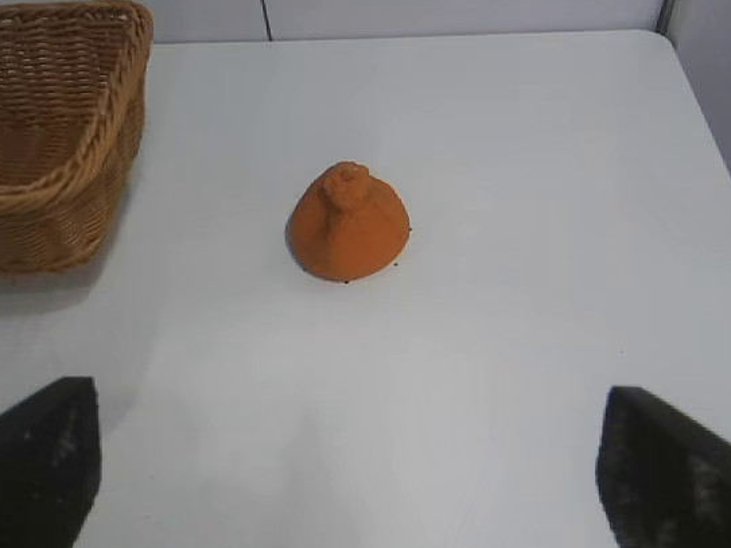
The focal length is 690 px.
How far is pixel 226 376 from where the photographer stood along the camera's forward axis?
0.43 m

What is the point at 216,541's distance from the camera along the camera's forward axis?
0.36 meters

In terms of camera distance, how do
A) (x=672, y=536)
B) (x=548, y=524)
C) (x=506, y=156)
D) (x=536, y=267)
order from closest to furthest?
(x=672, y=536) < (x=548, y=524) < (x=536, y=267) < (x=506, y=156)

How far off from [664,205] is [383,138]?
22.8cm

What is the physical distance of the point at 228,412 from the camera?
41.1cm

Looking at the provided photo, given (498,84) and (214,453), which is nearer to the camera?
(214,453)

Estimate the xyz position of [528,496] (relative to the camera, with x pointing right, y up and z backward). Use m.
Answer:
(0.085, -0.116, -0.371)

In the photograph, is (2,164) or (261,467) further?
(2,164)

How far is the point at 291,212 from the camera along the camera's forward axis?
0.53 metres

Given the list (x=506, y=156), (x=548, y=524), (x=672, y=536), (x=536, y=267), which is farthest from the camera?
(x=506, y=156)

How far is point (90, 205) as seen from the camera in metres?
0.43

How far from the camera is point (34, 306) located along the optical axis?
473 millimetres

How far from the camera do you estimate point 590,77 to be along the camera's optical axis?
63.8 centimetres

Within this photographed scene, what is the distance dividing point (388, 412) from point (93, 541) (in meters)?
0.17

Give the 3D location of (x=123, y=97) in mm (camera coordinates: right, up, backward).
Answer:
(-161, 118, -455)

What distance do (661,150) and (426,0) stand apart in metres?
0.27

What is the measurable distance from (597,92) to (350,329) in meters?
0.34

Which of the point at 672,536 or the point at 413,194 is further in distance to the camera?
the point at 413,194

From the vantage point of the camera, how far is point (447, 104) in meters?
0.62

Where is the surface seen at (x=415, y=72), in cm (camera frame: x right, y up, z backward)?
(4.8, 19.4, -65.8)

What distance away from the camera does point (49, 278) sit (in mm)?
491

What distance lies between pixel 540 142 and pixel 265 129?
235 millimetres

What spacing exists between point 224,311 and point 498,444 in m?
0.20
